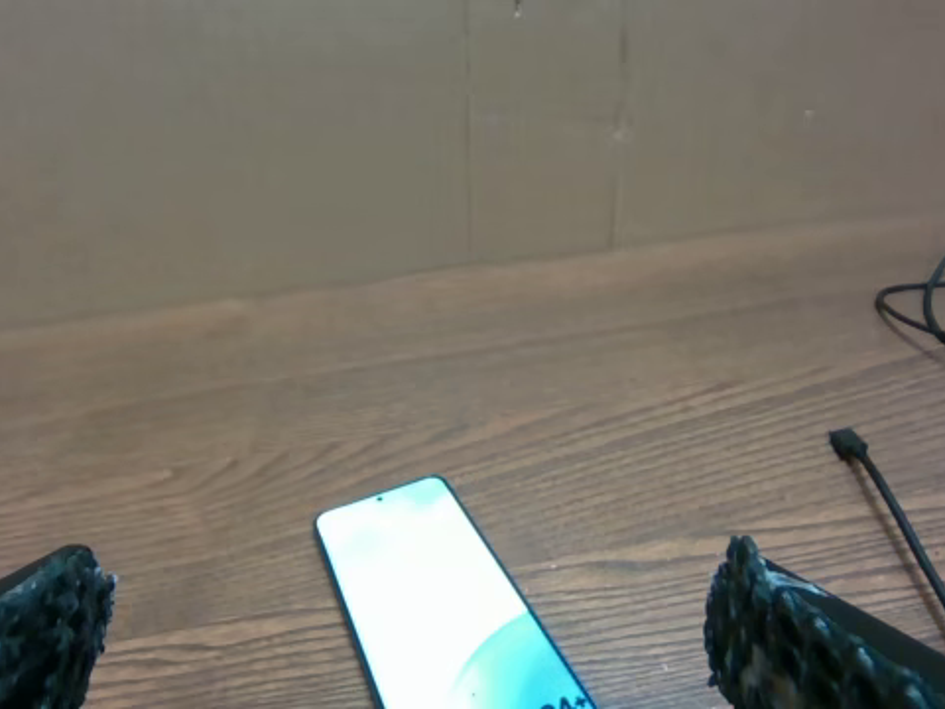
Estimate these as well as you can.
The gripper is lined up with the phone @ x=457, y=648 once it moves 17 mm right and 153 mm down.
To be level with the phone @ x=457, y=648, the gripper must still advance 113 mm.
